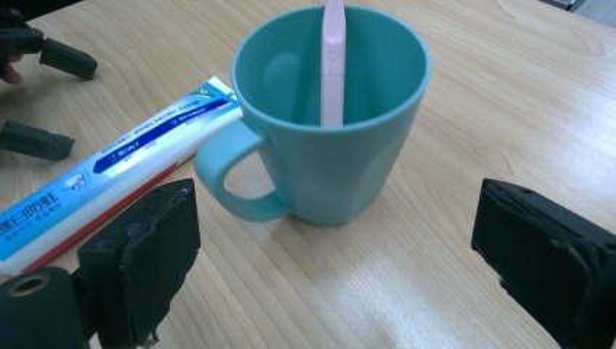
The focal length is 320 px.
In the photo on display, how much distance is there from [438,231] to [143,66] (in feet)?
0.995

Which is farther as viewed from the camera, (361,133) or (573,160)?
(573,160)

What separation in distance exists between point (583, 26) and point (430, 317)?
0.321 m

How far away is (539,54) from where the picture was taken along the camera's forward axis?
283 millimetres

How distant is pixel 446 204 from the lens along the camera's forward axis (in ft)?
0.677

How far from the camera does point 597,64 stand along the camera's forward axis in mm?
271

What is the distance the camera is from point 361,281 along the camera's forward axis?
0.600 ft

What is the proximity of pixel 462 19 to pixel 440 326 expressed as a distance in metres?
0.294

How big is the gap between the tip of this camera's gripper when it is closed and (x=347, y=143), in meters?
0.022

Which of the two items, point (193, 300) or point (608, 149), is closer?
point (193, 300)

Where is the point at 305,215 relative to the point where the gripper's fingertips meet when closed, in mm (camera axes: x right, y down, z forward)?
(-10, 19, 81)

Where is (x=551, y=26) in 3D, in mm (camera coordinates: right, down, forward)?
(236, -143, 304)

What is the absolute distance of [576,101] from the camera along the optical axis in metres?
0.249

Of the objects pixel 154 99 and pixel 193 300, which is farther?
pixel 154 99

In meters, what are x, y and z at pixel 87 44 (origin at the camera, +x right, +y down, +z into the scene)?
(-0.236, -0.139, 0.337)

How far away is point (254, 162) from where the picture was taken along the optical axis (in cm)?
23.5

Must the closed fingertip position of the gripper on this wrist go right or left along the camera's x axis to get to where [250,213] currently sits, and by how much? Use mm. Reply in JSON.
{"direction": "left", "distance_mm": 39}

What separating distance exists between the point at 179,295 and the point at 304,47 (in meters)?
0.160

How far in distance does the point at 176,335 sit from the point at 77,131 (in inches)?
7.78

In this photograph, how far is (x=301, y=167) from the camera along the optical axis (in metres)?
0.141

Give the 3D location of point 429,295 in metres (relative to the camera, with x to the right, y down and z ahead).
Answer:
(0.068, 0.068, 0.176)

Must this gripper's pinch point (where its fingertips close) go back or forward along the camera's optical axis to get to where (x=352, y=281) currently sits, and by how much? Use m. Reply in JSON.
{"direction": "forward", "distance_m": 0.071}

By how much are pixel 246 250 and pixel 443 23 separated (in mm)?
290

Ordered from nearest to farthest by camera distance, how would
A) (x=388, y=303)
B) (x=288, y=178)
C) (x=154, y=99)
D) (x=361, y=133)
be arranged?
(x=361, y=133) < (x=288, y=178) < (x=388, y=303) < (x=154, y=99)

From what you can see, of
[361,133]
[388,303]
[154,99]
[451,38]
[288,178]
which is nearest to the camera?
[361,133]

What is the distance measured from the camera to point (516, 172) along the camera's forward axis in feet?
0.711

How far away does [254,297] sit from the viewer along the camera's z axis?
18.2cm
